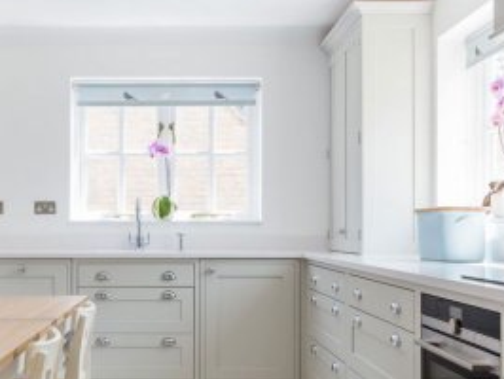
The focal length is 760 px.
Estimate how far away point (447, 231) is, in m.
3.336
